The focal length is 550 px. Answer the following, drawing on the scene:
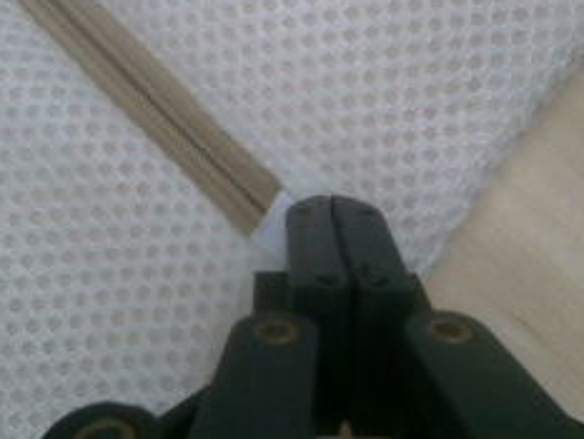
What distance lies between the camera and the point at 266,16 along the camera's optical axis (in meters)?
0.12

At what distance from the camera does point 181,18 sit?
4.66 inches

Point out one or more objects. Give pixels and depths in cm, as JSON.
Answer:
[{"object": "zip", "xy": [114, 71], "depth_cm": 12.2}]

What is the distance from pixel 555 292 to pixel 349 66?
0.06 metres

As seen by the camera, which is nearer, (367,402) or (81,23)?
(367,402)

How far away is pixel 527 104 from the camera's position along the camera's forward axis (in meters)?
0.11

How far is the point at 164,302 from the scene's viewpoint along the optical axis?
0.09 m

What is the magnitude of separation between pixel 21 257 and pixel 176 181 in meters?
0.03

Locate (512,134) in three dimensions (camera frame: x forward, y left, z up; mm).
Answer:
(110, -44, 17)

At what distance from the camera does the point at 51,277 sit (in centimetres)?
9.2

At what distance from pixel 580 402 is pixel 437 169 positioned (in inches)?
2.13

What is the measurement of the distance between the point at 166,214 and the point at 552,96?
3.14 inches

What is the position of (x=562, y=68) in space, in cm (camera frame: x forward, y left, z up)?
(11.0, -5.5, 3.0)

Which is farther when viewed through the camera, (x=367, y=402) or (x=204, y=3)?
(x=204, y=3)

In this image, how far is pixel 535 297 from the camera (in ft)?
0.35

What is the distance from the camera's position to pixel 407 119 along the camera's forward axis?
9.5 cm

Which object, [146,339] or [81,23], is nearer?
[146,339]

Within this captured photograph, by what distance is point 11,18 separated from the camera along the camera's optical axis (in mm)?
122
